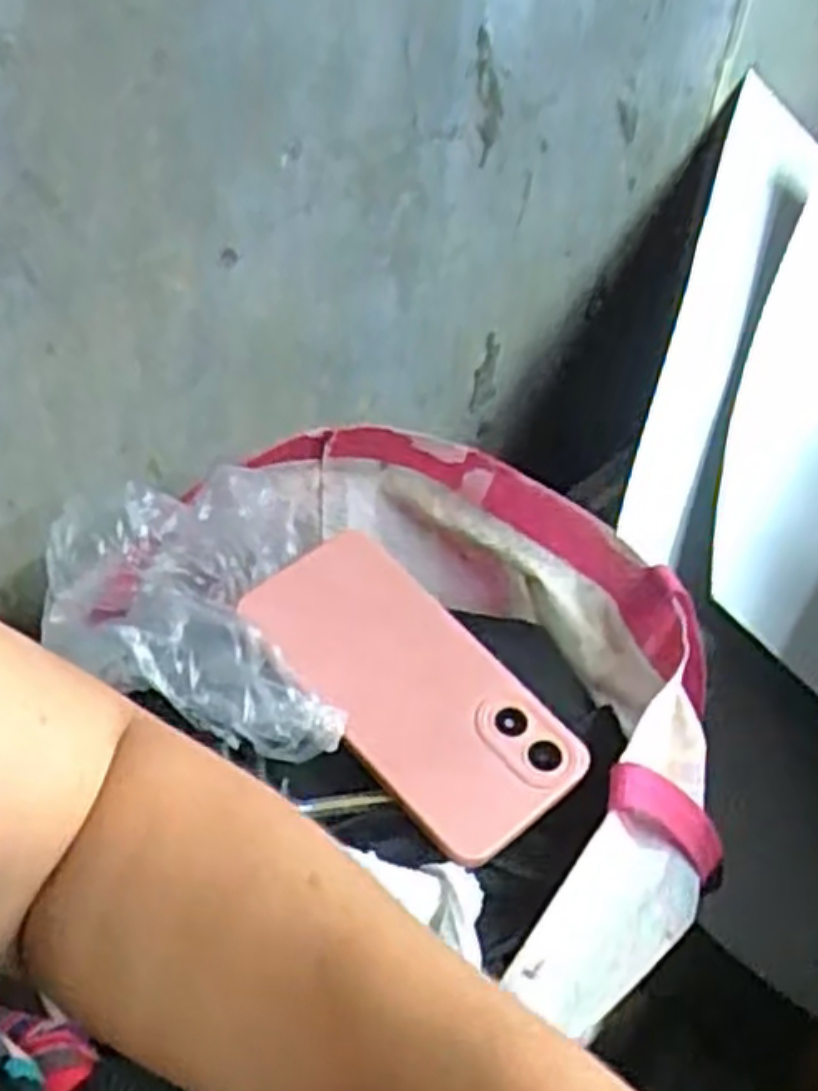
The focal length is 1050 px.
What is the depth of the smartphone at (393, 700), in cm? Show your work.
Opposite edges: (294, 560), (532, 826)
Physical size parallel to the image plane ≈ 15.9 cm
Size in the image = √((532 − 294)² + (826 − 560)²) = 357 px
Distance = focal length × physical size ÷ size in the image = 1050 × 15.9 ÷ 357 = 46.8 cm
